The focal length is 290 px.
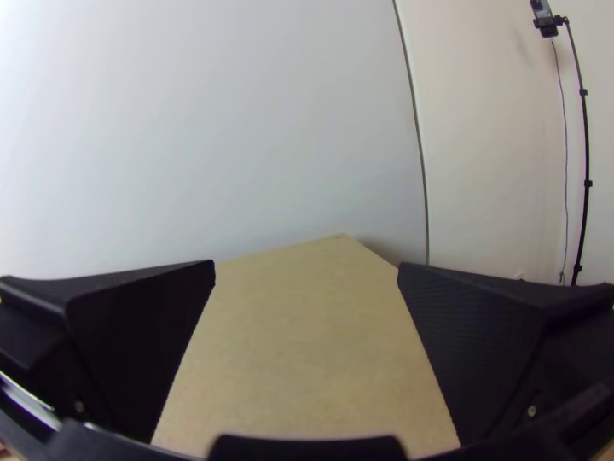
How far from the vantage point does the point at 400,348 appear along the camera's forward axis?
0.860 feet

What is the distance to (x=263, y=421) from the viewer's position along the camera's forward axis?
0.664 feet

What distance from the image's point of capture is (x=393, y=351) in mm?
261

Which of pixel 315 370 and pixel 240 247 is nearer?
pixel 315 370

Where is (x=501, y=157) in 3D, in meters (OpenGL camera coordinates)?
(0.614, 0.211, -0.756)

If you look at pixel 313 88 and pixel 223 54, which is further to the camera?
pixel 313 88

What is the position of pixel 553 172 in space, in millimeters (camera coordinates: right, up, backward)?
(1057, 205, -904)

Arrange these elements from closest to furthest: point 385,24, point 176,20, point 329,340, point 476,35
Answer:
point 329,340, point 176,20, point 385,24, point 476,35

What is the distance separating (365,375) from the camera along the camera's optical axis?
0.240m

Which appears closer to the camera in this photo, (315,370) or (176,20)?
(315,370)

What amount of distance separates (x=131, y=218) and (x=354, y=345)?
47.6cm

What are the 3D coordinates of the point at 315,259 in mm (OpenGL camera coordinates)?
(15, -49, -498)

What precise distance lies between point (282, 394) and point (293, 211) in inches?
16.47

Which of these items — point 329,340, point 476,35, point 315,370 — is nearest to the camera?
point 315,370

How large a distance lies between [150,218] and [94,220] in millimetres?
131

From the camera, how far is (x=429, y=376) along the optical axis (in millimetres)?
219

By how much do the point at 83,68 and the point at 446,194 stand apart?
35.87 inches

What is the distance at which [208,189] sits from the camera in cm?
54.2

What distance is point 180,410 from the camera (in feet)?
0.699

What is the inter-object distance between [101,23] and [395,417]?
0.753 m

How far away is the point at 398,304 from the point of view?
334 mm

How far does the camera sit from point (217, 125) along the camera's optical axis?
51.2 centimetres

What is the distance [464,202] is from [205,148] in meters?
0.686
